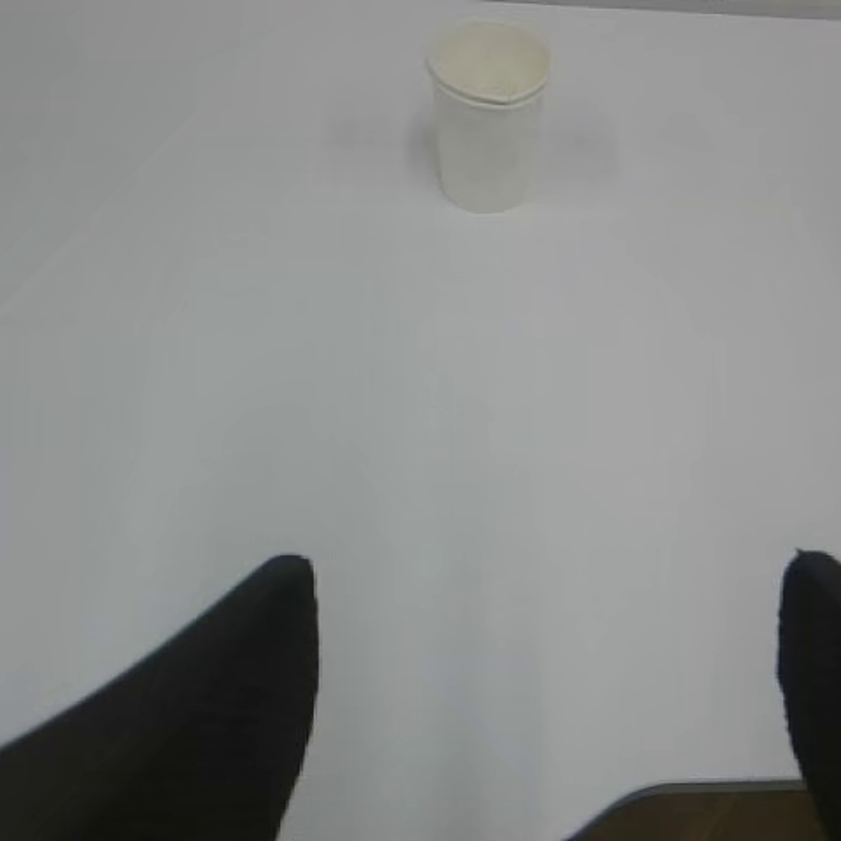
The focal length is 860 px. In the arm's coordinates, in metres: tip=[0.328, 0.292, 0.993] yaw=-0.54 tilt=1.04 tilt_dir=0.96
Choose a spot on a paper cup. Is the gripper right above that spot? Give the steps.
Paper cup: pixel (489, 116)
Spot straight below the gripper: below the picture
Offset right in the picture ≈ -0.010 m
Offset up in the picture ≈ 0.351 m
Picture right, in the arm's axes = (cos(yaw), sin(yaw)) = (cos(-0.54), sin(-0.54)) = (0.858, -0.514)
Picture up, in the arm's axes = (-sin(yaw), cos(yaw)) = (0.514, 0.858)
Move = offset right × picture right + offset up × picture up = -0.010 × (0.858, -0.514) + 0.351 × (0.514, 0.858) = (0.172, 0.306) m
Goal = tip + move = (0.328, 0.292) + (0.172, 0.306) = (0.500, 0.598) m
Length of the move = √(0.172² + 0.306²) = 0.351 m
Lined up (within 0.02 m)? 0.351 ≥ 0.02, so no
